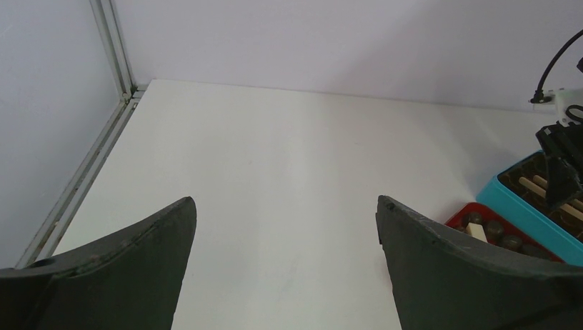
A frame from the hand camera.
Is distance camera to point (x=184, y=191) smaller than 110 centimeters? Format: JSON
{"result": true}
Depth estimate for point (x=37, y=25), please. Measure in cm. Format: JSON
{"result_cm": 42.9}
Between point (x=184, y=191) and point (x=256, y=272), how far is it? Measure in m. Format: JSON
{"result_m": 0.177}
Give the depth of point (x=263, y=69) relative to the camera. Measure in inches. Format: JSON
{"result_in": 26.9}
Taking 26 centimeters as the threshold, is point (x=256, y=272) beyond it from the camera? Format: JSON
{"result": true}
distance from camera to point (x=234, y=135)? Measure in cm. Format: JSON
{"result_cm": 58.9}
